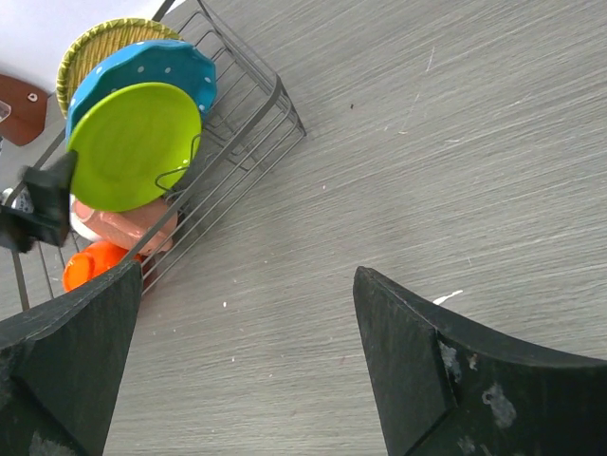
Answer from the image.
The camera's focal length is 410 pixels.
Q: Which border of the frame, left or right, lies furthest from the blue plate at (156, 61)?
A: Right
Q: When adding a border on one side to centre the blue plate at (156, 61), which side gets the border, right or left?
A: Left
